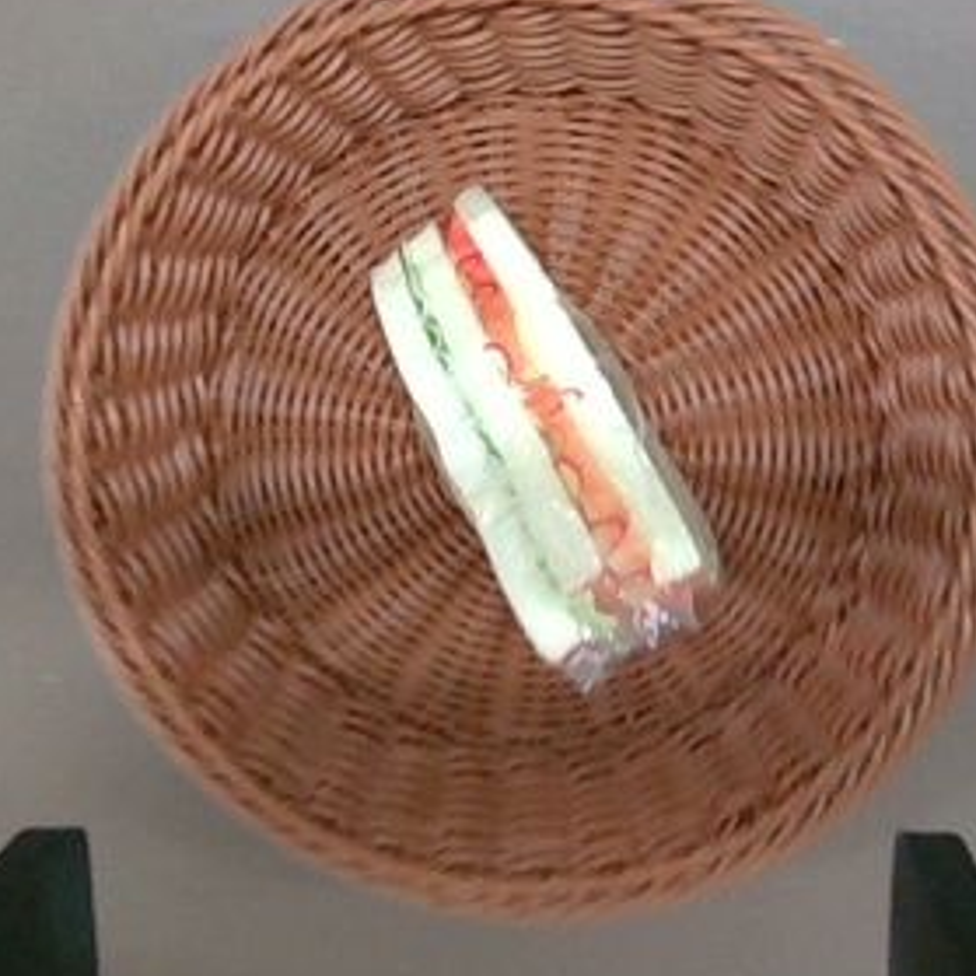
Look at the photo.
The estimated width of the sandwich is 5.3 centimetres.
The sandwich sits 35.5 centimetres from the camera.
